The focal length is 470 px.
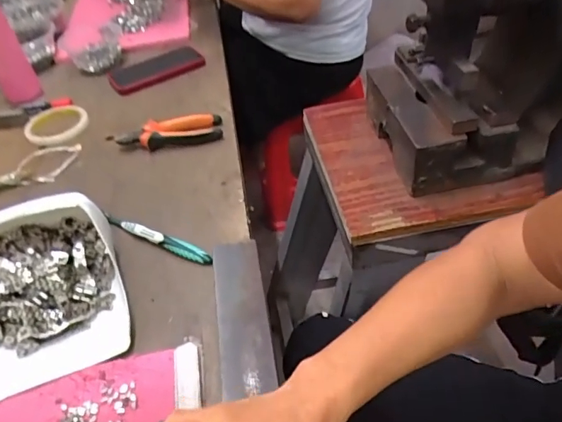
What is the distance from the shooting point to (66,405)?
40.3 centimetres

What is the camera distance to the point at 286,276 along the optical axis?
1106 millimetres

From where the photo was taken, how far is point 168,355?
425 millimetres

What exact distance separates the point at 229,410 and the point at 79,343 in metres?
0.203

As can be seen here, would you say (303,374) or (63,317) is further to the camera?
(63,317)

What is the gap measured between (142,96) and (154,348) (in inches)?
19.54

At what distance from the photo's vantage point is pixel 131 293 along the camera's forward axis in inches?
19.49

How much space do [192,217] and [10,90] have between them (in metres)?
0.487

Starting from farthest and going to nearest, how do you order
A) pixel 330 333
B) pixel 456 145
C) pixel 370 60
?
pixel 370 60
pixel 330 333
pixel 456 145

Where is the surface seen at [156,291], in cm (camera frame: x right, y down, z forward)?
(-13.2, 8.5, 49.6)

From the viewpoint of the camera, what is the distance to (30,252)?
1.585 ft

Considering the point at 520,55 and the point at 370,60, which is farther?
the point at 370,60

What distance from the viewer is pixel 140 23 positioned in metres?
0.975

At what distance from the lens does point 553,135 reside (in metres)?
0.599

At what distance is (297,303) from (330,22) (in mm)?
687

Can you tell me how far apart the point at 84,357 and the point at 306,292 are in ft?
2.561

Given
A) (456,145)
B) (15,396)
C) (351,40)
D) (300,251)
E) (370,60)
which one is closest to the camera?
(15,396)

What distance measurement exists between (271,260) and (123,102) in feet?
2.440

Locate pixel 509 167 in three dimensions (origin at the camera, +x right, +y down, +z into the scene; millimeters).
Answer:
(293, -56, 599)

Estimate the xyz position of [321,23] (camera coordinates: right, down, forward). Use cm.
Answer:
(9.4, -43.4, 108.1)

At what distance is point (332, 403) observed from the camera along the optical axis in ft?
1.091

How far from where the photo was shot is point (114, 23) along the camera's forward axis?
932mm

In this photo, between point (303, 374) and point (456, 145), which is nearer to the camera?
point (303, 374)
